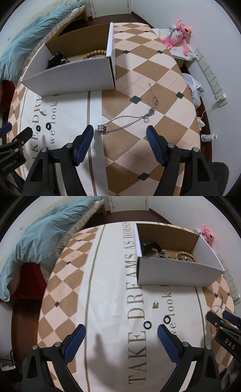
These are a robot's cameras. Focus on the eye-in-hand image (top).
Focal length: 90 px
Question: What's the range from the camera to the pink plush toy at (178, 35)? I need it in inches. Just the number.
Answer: 18.5

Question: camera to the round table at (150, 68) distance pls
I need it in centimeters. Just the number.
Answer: 16.8

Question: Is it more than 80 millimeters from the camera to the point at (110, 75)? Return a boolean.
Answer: True

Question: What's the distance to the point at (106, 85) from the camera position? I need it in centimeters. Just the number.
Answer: 14.2

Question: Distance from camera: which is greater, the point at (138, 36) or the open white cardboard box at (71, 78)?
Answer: point at (138, 36)

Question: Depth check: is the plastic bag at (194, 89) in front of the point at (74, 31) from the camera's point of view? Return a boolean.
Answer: False

